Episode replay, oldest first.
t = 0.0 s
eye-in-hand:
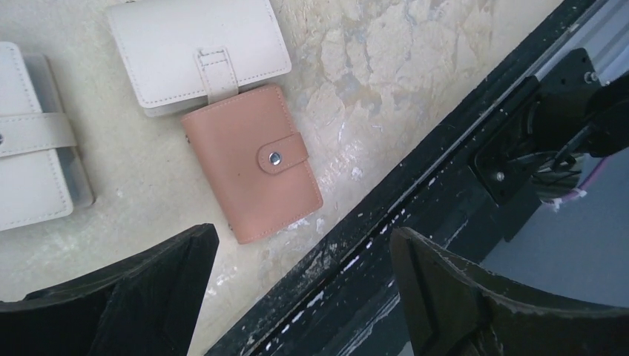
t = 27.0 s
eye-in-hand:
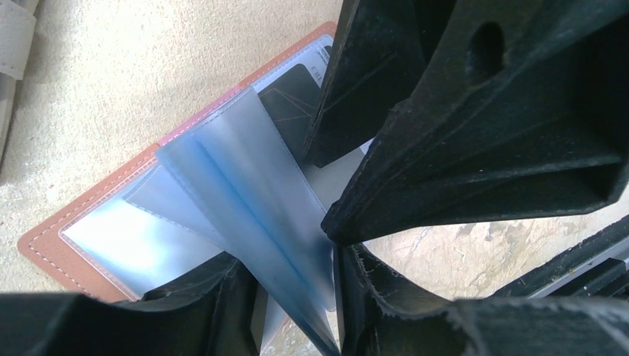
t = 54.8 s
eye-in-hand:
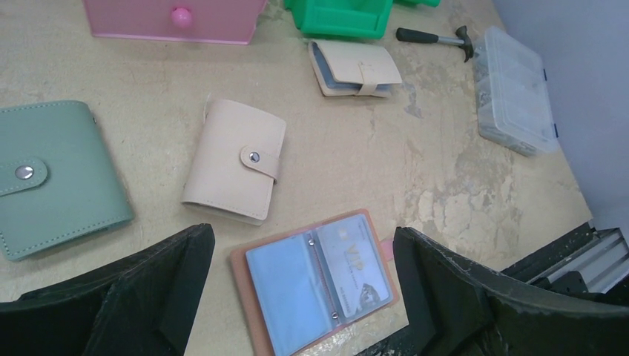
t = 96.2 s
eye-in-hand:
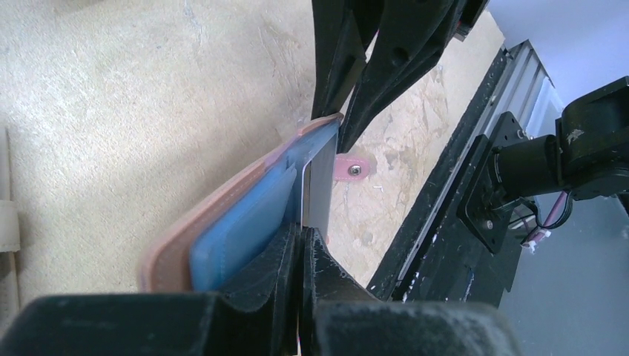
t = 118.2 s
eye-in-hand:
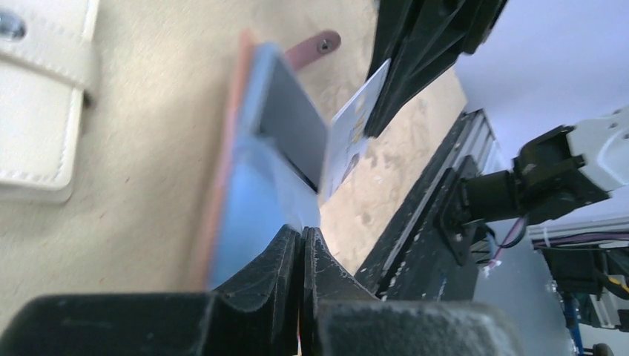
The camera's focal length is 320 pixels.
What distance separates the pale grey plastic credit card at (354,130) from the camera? 18.3 cm
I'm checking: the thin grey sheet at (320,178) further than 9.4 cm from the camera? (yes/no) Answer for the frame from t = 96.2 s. Yes
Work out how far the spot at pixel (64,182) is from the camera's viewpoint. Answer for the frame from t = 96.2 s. 16.1 cm
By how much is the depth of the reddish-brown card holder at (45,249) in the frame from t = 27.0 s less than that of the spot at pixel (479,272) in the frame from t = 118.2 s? 30.7 cm
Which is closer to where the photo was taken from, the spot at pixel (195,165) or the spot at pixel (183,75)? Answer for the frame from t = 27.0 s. The spot at pixel (195,165)
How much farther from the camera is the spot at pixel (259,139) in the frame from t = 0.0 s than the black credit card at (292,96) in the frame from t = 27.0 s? 9.8 cm
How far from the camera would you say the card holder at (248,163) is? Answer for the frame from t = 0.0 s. 23.5 cm
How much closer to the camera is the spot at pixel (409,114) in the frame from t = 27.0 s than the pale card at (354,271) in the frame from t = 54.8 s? 24.9 cm
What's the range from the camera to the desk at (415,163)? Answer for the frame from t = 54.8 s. 42.2 cm
